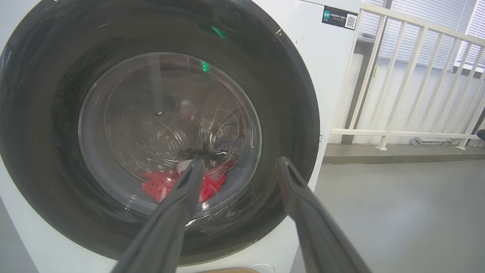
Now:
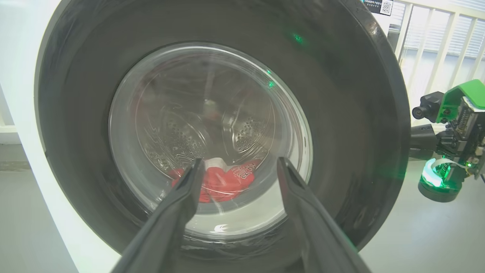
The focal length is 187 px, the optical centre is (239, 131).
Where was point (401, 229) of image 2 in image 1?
[369, 227]
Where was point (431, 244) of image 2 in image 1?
[395, 242]
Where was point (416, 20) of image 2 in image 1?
[391, 32]
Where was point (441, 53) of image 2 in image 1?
[411, 63]
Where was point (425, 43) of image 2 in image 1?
[397, 54]
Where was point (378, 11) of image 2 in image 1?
[343, 25]
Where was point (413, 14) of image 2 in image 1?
[387, 25]
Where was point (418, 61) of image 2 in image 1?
[390, 70]
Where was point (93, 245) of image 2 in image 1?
[57, 247]
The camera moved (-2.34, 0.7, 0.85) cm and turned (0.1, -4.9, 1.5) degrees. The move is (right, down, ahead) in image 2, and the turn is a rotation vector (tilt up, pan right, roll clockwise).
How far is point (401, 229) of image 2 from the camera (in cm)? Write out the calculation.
In image 1: (369, 227)
Lens distortion: too large to triangulate
Depth by eye ≈ 71.5 cm
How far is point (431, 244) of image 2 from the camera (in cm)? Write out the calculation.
In image 1: (395, 242)
Lens distortion: too large to triangulate
Depth by eye ≈ 64.1 cm
